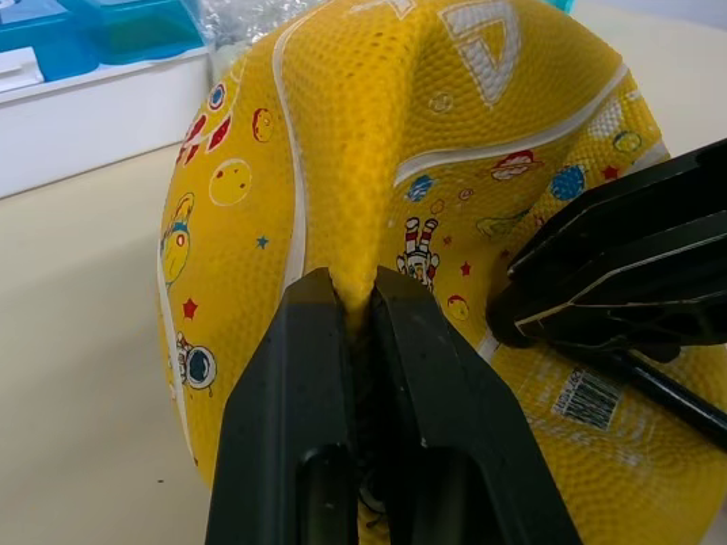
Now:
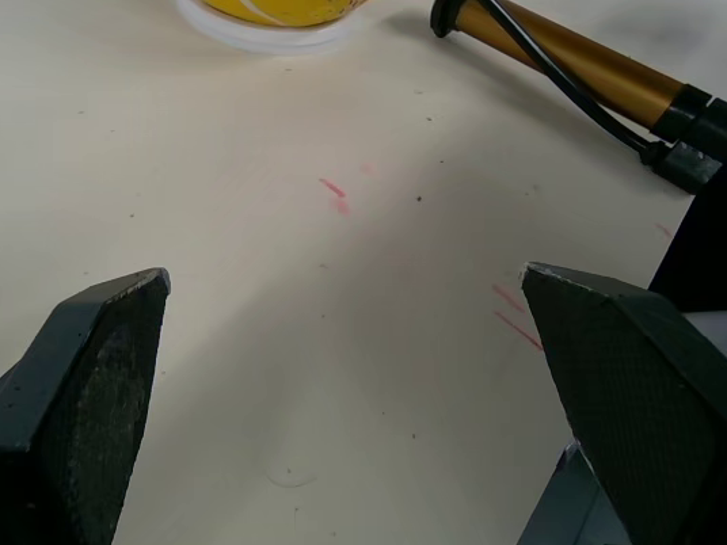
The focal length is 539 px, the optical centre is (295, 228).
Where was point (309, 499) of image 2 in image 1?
out of view
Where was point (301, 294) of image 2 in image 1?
out of view
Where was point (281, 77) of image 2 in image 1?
out of view
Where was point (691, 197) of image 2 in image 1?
out of view
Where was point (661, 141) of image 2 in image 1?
out of view
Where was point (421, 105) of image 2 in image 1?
out of view
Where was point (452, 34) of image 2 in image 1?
out of view
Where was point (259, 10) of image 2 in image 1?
out of view
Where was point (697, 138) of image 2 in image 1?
out of view
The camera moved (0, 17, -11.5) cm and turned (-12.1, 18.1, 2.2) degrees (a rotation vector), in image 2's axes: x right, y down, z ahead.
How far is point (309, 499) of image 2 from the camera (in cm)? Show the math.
In image 1: out of view, so can't triangulate
Depth ≈ 15.4 cm
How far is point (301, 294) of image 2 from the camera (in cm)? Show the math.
In image 1: out of view, so can't triangulate
Depth ≈ 20.0 cm
